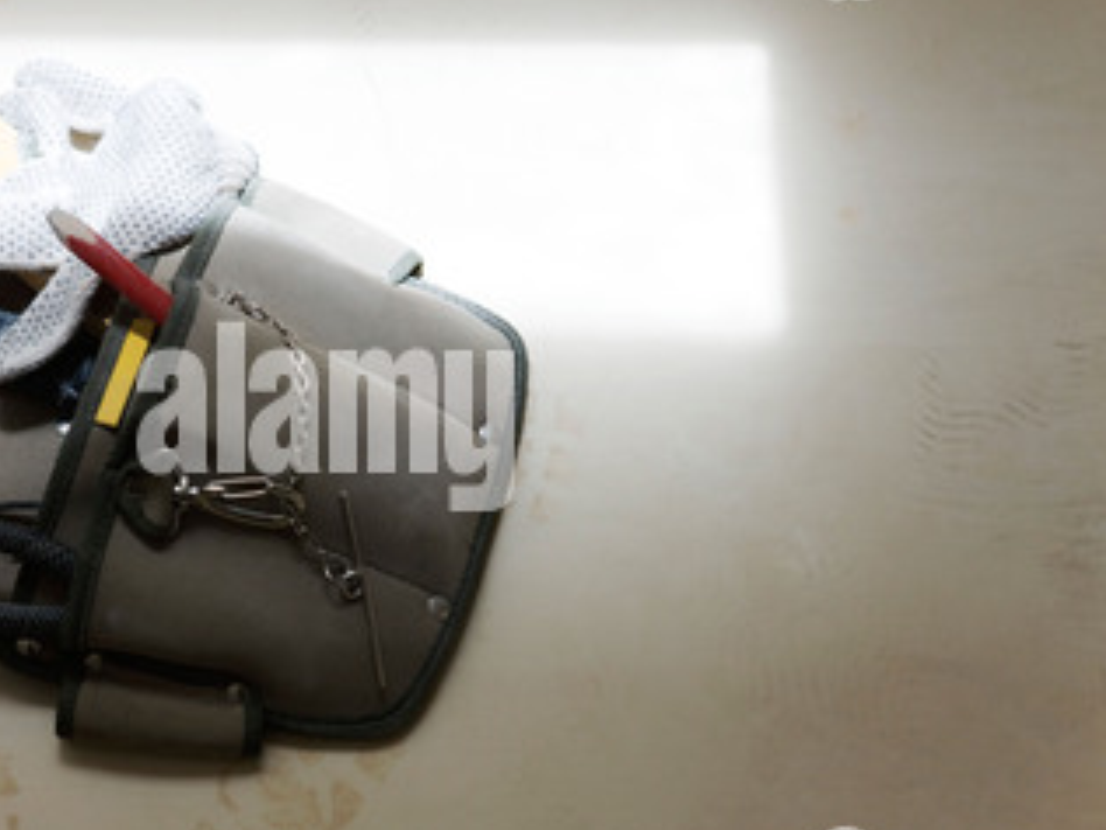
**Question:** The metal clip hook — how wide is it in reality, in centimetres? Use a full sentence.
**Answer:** The metal clip hook is roughly 2 centimetres across.

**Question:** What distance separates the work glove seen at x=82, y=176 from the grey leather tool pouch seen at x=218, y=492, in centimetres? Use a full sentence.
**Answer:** Taking depth into account, the work glove seen at x=82, y=176 and the grey leather tool pouch seen at x=218, y=492 are 16 centimetres apart.

